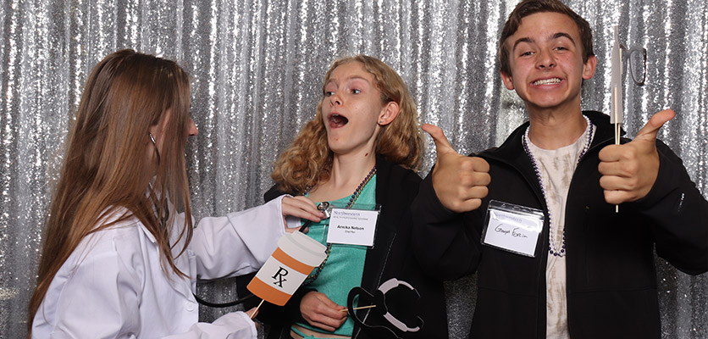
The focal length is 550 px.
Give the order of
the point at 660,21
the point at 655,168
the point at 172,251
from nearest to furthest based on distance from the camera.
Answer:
the point at 655,168
the point at 172,251
the point at 660,21

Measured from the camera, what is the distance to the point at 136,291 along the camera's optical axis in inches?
49.1

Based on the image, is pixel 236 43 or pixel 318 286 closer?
pixel 318 286

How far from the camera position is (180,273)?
138cm

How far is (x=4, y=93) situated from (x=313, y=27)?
1195 mm

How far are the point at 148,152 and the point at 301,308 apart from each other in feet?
2.06

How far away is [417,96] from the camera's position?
2074mm

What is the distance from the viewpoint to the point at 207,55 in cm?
210

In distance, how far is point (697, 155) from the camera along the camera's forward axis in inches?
74.8

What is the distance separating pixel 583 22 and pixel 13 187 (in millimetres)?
2096

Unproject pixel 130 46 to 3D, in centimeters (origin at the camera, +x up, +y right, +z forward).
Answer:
(47, -86, 211)

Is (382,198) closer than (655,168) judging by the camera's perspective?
No

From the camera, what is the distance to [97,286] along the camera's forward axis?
1176mm

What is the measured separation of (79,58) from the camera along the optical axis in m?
2.10

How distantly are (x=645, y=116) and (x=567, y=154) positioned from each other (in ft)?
1.97

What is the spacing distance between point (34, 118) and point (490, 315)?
1.79m

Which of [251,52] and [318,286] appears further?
[251,52]

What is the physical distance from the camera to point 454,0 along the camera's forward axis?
2.06 m

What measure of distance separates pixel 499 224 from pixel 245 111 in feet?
3.56

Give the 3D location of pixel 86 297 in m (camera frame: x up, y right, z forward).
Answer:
(-0.27, -0.57, 1.17)

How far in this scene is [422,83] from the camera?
2072 millimetres

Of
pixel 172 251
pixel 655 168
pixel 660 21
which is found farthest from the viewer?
pixel 660 21

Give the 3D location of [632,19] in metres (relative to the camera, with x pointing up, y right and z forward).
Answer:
(0.53, 0.99, 1.94)
